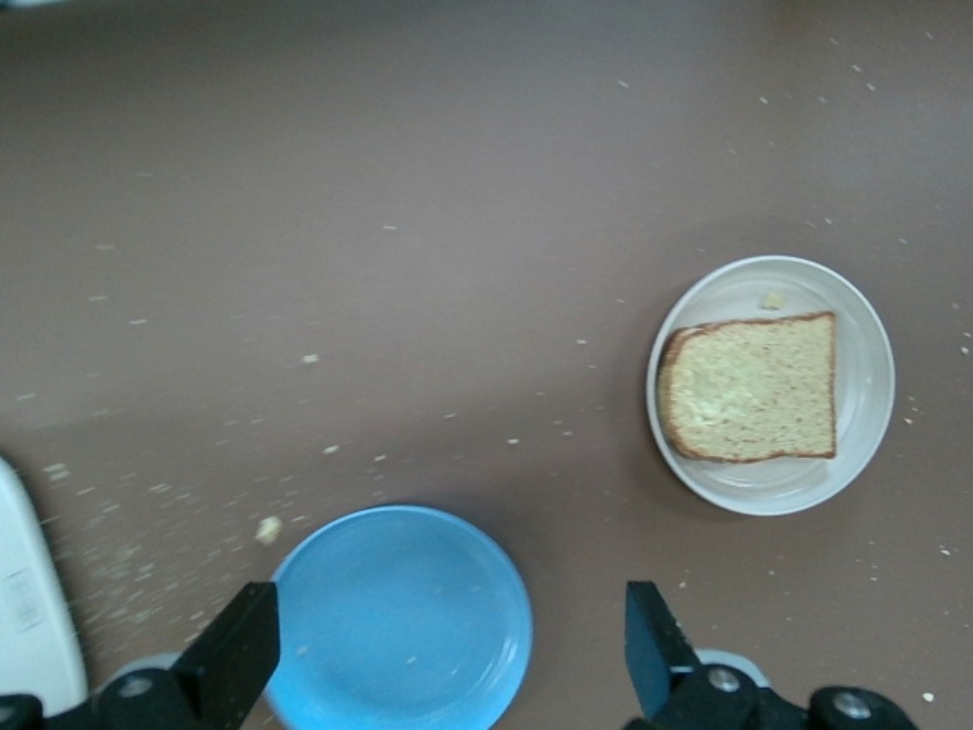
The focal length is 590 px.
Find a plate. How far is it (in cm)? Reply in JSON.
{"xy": [779, 485], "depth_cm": 46.1}
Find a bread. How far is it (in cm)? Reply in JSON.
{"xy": [745, 384], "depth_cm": 44.6}
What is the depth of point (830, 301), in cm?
45.8
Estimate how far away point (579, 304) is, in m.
0.452
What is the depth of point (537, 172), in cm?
44.4
